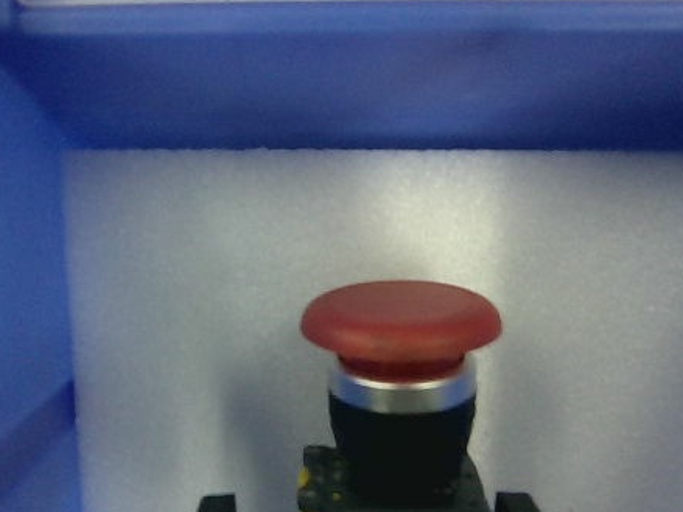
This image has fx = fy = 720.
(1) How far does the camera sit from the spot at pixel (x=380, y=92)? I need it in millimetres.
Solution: Maybe 144 mm.
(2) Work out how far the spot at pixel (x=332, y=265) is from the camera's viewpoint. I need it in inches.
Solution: The spot at pixel (x=332, y=265) sits about 6.7 in away.
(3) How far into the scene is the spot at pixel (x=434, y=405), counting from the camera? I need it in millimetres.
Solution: I'd estimate 135 mm.
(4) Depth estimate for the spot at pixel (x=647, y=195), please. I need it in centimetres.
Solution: Somewhere near 16.7 cm.
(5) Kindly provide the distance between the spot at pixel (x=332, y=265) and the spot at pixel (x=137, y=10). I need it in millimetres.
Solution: Somewhere around 73 mm.
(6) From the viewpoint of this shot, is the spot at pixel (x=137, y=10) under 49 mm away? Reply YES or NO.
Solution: NO
